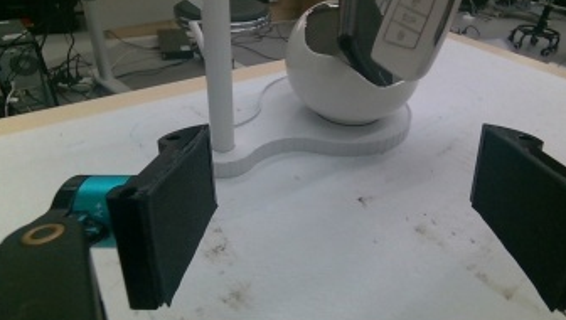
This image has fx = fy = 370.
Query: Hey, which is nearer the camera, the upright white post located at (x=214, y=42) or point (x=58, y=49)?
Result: the upright white post located at (x=214, y=42)
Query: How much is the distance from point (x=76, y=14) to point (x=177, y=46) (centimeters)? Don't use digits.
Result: seventy-six centimetres
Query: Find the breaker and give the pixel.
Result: no breaker in view
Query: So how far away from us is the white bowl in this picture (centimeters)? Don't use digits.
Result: thirty-two centimetres
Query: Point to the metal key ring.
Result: can't see any metal key ring
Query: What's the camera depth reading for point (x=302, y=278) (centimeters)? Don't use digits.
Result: twenty-four centimetres
